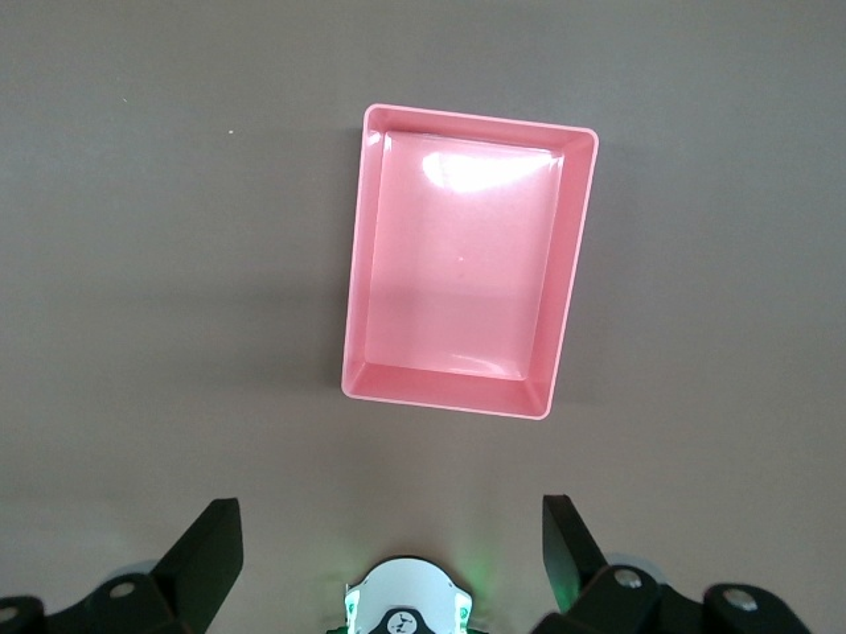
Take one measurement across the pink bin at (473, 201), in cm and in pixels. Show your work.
Real size ≈ 24.5 cm
Edges: (353, 249), (574, 275)
Size in pixels = √((574 - 353)² + (275 - 249)²) = 223 px
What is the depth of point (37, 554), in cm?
77.1
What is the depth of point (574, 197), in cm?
56.8
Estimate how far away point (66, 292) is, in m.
0.67
